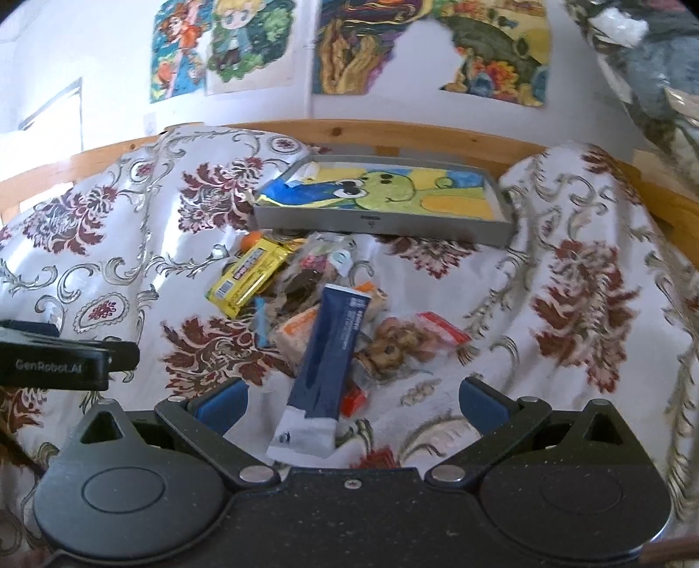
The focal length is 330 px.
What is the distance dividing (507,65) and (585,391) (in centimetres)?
67.8

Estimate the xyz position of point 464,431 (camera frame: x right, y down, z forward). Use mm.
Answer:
(79, 93, 212)

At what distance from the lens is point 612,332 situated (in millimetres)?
222

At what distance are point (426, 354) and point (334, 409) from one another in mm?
107

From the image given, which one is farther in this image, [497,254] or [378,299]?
[497,254]

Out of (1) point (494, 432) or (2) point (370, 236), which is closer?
(1) point (494, 432)

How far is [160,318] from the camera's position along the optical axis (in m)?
0.300

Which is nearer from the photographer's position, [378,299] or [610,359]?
[610,359]

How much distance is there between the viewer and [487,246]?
397 millimetres

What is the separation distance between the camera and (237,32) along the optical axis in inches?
23.27

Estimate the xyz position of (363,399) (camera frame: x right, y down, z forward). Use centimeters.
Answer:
(0.8, 7.6, 24.7)

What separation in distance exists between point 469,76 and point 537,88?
0.513ft

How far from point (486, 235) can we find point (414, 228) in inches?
3.69

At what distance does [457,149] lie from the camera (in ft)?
1.910

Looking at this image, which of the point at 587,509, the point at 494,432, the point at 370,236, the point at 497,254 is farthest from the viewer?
the point at 370,236

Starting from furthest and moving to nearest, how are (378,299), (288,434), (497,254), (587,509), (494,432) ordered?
(497,254) > (378,299) > (288,434) > (494,432) > (587,509)

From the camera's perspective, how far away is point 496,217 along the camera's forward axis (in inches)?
17.43

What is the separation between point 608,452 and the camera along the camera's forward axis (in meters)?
0.050

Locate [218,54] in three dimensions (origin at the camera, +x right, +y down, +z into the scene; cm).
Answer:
(-36.2, -65.8, 63.0)

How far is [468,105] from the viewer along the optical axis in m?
0.588

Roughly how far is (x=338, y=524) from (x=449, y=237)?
1.290 feet

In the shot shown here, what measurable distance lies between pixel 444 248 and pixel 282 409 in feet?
0.893

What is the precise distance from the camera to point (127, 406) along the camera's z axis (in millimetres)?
212
